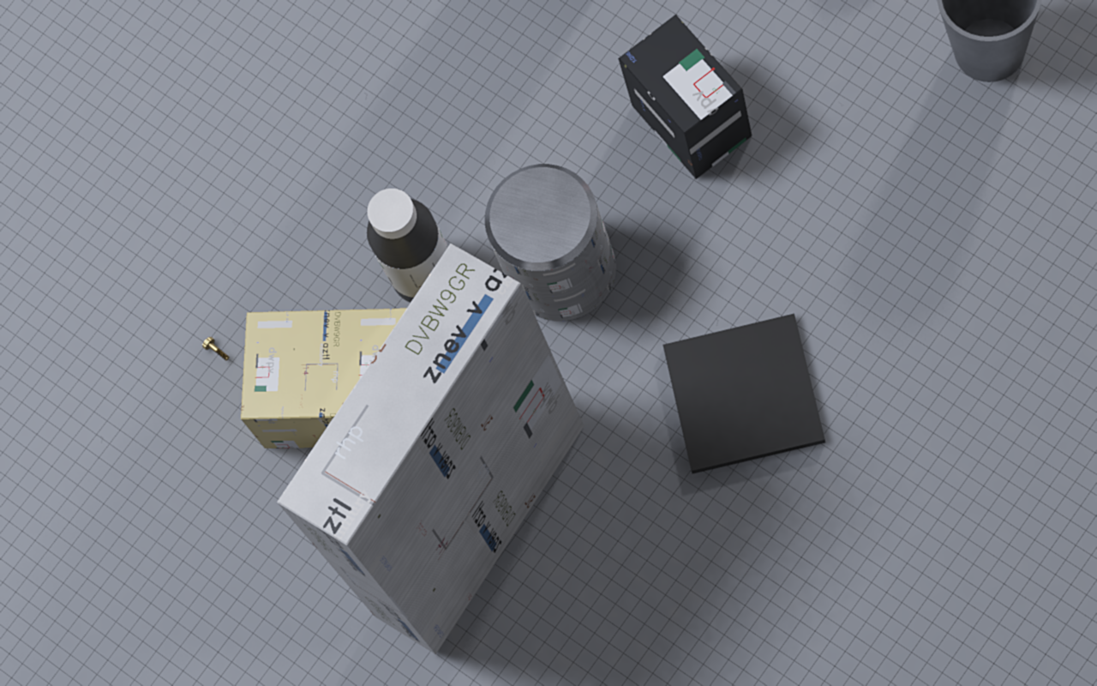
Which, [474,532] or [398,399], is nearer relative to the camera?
[398,399]

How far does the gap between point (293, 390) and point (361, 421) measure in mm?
252

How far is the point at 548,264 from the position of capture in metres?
1.919

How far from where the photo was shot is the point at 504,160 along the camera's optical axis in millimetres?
2065

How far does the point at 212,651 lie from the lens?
1.983 m

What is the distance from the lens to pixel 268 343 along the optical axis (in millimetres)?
1971

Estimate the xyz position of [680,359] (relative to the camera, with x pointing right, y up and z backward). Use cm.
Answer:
(8.8, -1.1, -199.3)

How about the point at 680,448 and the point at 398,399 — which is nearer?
the point at 398,399

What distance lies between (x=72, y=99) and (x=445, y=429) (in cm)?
52.7

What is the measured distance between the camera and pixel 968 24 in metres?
2.041

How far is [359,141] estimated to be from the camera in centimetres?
208.5

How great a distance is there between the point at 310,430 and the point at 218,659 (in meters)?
0.164

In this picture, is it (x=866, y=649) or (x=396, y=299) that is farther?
(x=396, y=299)

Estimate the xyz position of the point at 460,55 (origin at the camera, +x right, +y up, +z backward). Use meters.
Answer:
(-0.062, 0.202, -2.095)

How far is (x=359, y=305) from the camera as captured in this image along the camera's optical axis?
6.712 feet

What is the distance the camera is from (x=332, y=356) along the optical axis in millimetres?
1962

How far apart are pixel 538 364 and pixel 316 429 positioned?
0.680 feet
